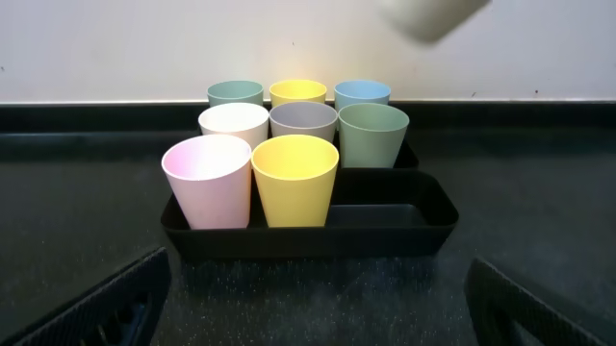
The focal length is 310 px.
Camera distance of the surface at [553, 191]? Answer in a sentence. Relative to the camera, the surface at [553, 191] sits at a depth of 14.7 inches.
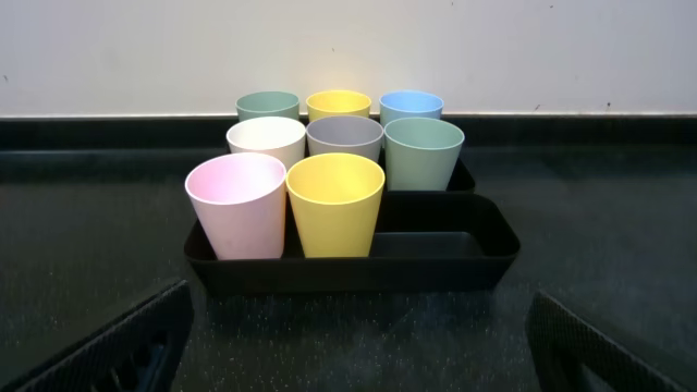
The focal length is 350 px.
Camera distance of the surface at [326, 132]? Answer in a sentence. Relative to the camera, the surface at [326, 132] sits at a depth of 14.4 inches.
